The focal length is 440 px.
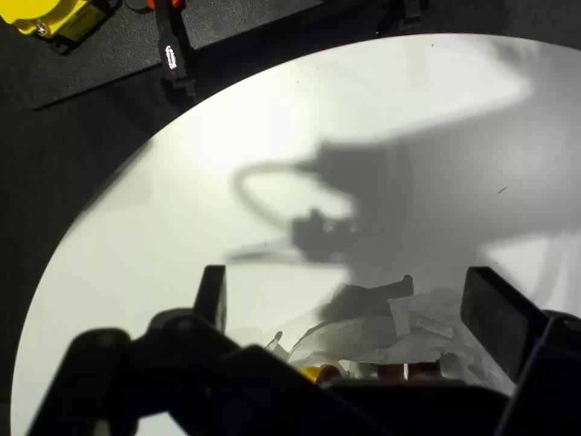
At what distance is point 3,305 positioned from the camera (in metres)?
1.331

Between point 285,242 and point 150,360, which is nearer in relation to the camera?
point 150,360

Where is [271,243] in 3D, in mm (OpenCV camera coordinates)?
(-22, 28, 498)

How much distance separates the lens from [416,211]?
488 millimetres

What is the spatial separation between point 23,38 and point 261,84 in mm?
240

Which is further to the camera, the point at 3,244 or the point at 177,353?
the point at 3,244

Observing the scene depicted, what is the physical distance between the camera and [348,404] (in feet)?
0.267

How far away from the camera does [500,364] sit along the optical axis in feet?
0.458

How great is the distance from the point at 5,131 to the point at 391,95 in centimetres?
120.8

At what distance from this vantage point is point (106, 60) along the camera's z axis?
429 mm

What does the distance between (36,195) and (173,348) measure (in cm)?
136.6

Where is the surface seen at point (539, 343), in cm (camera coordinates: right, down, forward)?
(5.7, 2.9, 10.5)

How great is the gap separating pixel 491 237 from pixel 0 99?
4.317 feet

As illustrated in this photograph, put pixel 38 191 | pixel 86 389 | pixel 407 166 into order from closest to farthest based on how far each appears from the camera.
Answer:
pixel 86 389 → pixel 407 166 → pixel 38 191

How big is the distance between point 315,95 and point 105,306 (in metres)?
0.344

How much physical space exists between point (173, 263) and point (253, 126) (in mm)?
180

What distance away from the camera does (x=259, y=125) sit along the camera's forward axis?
473 mm

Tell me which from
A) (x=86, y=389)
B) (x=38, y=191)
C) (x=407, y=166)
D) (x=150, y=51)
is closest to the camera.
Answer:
(x=86, y=389)

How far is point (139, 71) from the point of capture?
0.430 m

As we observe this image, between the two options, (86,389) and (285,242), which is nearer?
(86,389)

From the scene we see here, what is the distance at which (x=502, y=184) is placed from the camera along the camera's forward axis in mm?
481

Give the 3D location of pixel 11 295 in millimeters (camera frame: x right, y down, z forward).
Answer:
(-865, 239, 1323)

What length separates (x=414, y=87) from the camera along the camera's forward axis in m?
0.463
